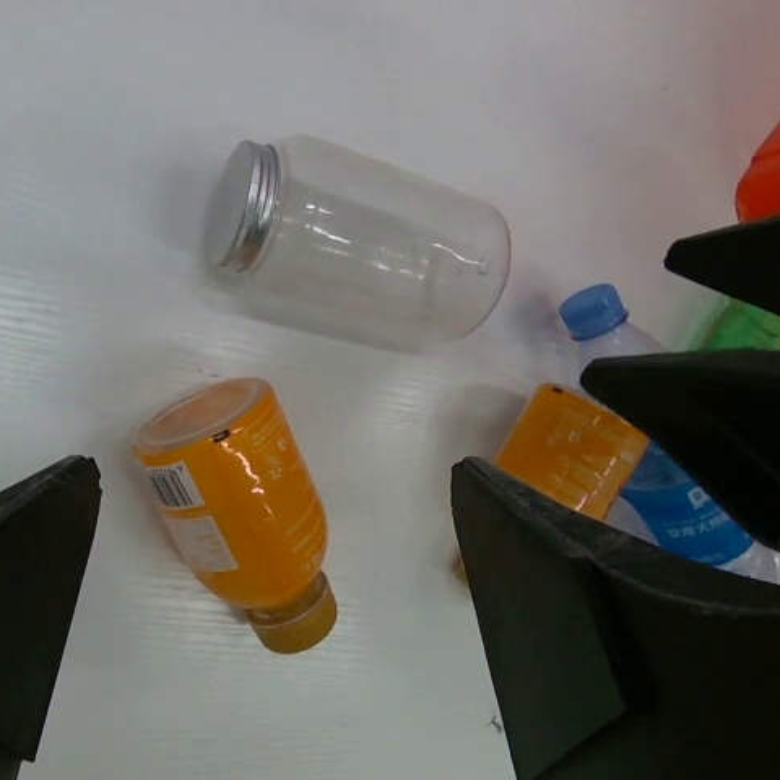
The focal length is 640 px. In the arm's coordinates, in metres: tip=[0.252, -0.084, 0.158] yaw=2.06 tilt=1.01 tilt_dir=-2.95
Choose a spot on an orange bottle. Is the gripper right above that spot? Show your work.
Orange bottle: at (233, 486)
Going straight down, the gripper lands at: (179, 456)
Error right in the picture ≈ 0.019 m
Error up in the picture ≈ -0.011 m
Picture right, in the arm's axes = (cos(yaw), sin(yaw)) = (cos(2.06), sin(2.06)) = (-0.470, 0.883)
Picture up, in the arm's axes = (-sin(yaw), cos(yaw)) = (-0.883, -0.470)
Move = error right × picture right + error up × picture up = 0.019 × (-0.470, 0.883) + (-0.011) × (-0.883, -0.470) = (0.001, 0.022) m
Target = tip + move = (0.252, -0.084) + (0.001, 0.022) = (0.253, -0.062) m
Length of the move = √(0.001² + 0.022²) = 0.022 m
Lined up (within 0.02 m)? 0.022 ≥ 0.02, so no
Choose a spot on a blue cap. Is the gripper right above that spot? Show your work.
Blue cap: at (593, 309)
Going straight down, the gripper lands at: (179, 456)
Error right in the picture ≈ 0.232 m
Error up in the picture ≈ 0.075 m
Picture right, in the arm's axes = (cos(yaw), sin(yaw)) = (cos(2.06), sin(2.06)) = (-0.470, 0.883)
Picture up, in the arm's axes = (-sin(yaw), cos(yaw)) = (-0.883, -0.470)
Move = error right × picture right + error up × picture up = 0.232 × (-0.470, 0.883) + 0.075 × (-0.883, -0.470) = (-0.175, 0.170) m
Target = tip + move = (0.252, -0.084) + (-0.175, 0.170) = (0.077, 0.086) m
Length of the move = √((-0.175)² + 0.170²) = 0.244 m
Lined up (within 0.02 m)? 0.244 ≥ 0.02, so no
